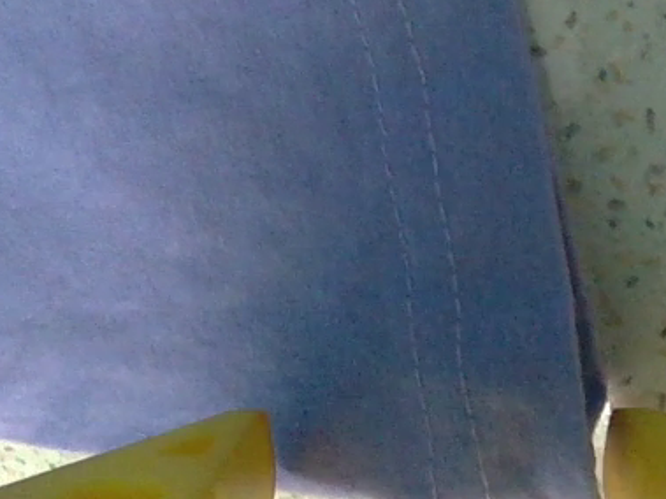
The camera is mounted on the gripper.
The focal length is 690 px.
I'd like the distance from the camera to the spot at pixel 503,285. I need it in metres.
Approximately 0.093 metres
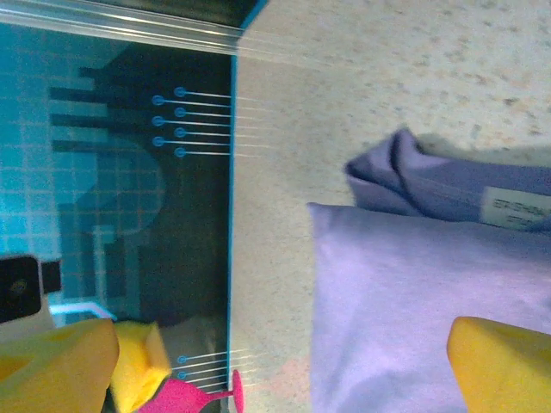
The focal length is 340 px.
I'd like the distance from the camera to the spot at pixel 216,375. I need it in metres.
Approximately 0.729 metres
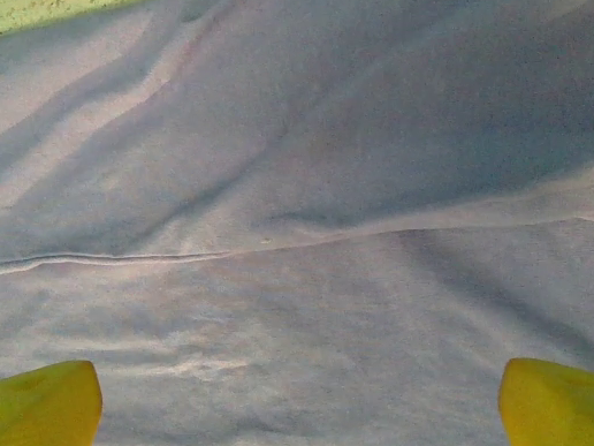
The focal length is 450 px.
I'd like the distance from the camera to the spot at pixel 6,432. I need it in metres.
Approximately 0.066 metres
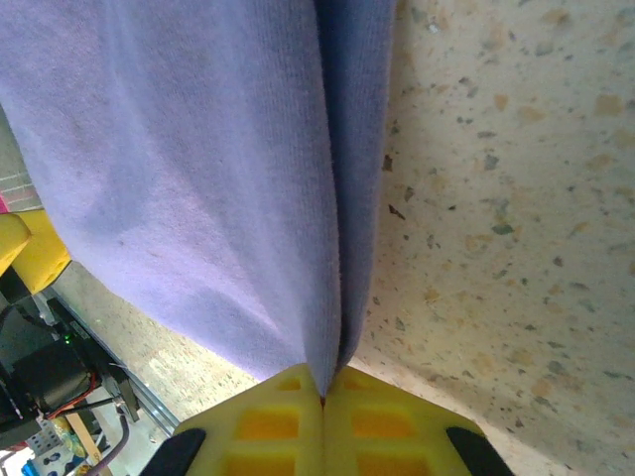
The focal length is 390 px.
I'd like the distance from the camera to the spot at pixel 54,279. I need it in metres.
Approximately 0.258 metres
